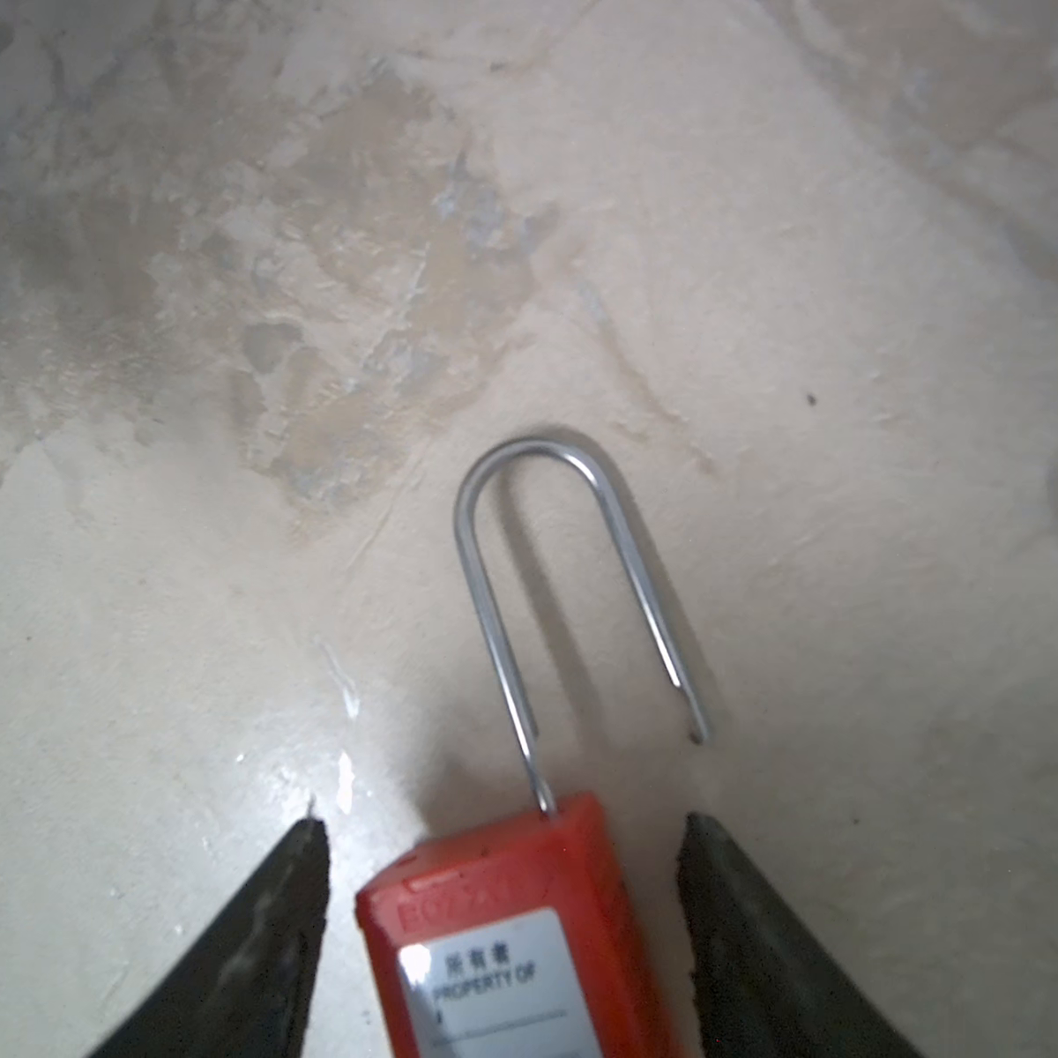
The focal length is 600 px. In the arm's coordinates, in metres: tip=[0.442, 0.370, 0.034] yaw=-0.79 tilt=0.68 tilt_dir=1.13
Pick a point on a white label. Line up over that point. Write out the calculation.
White label: at (493, 979)
Spot straight below the gripper: (498, 862)
Gap right in the image ~ -0.001 m
Gap up in the image ~ -0.015 m
Image right, in the arm's axes = (cos(yaw), sin(yaw)) = (cos(-0.79), sin(-0.79)) = (0.704, -0.710)
Image up, in the arm's axes = (-sin(yaw), cos(yaw)) = (0.710, 0.704)
Move = gap right * image right + gap up * image up = -0.001 * (0.704, -0.710) + (-0.015) * (0.710, 0.704) = (-0.011, -0.010) m
New position = tip + move = (0.442, 0.370) + (-0.011, -0.010) = (0.431, 0.360) m
Length of the move = sqrt((-0.011)**2 + (-0.010)**2) = 0.015 m
Lined up already (within 0.02 m)? 0.015 < 0.02, so yes
